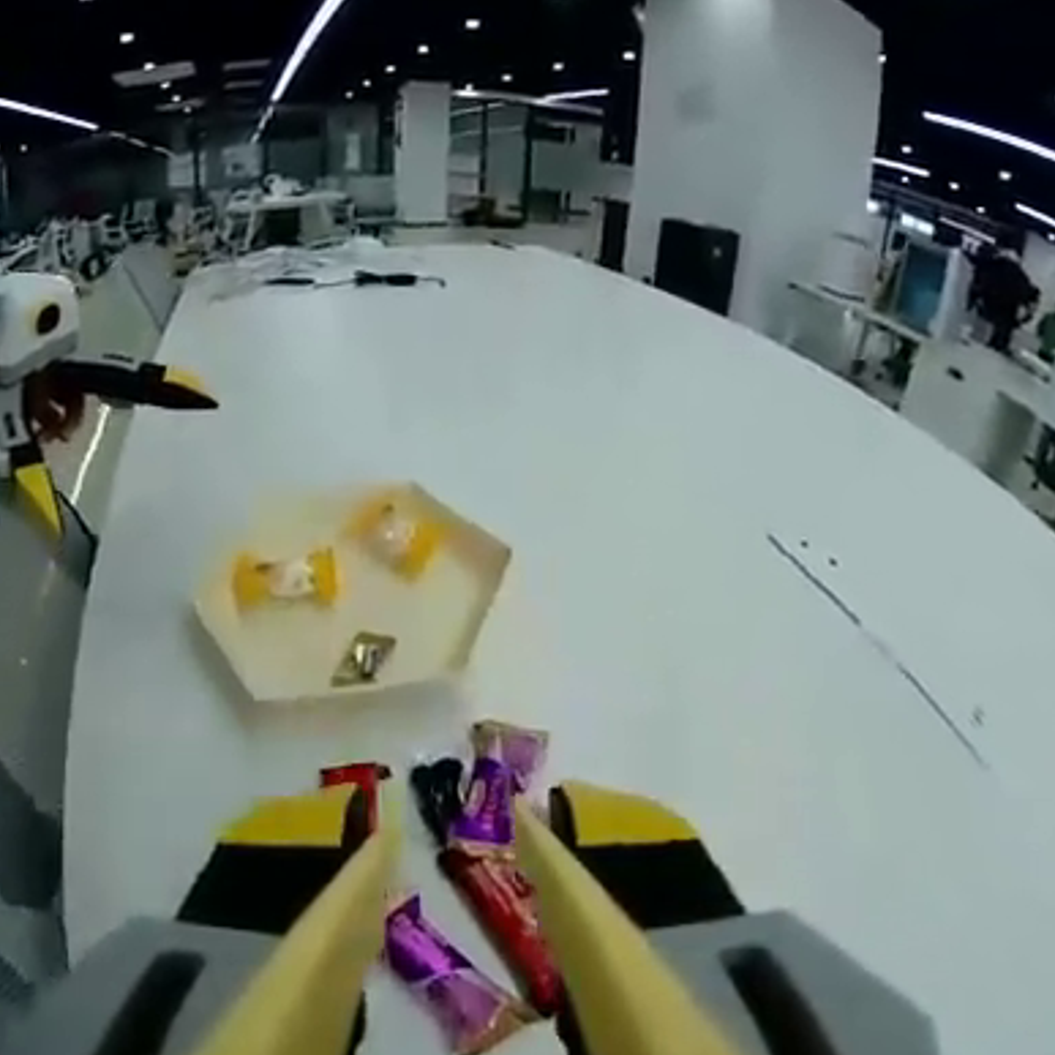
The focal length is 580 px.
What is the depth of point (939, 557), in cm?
46.4
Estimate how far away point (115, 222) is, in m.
4.80
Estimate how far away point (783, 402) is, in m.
0.77
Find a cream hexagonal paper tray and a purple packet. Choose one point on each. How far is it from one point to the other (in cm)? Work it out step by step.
Cream hexagonal paper tray: at (282, 644), depth ≈ 35.4 cm
Purple packet: at (486, 819), depth ≈ 25.2 cm
Gap across the image ≈ 14.4 cm
Depth gap = 35.4 − 25.2 = 10.2 cm
Total distance = √(gap across the image² + depth gap²) = √(14.4² + 10.2²) = 17.6 cm
